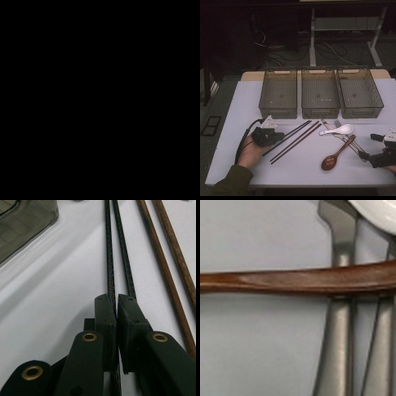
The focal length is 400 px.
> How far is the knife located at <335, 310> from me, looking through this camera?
Depth: 16.4 cm.
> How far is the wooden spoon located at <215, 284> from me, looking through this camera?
Depth: 16.7 cm.
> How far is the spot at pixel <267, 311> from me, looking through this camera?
Depth: 17.4 cm.
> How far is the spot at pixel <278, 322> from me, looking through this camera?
Depth: 17.0 cm.
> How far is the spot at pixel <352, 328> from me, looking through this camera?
Depth: 16.0 cm.
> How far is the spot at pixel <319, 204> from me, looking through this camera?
Depth: 20.6 cm.
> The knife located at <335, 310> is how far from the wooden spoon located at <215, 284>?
Approximately 5.1 cm.
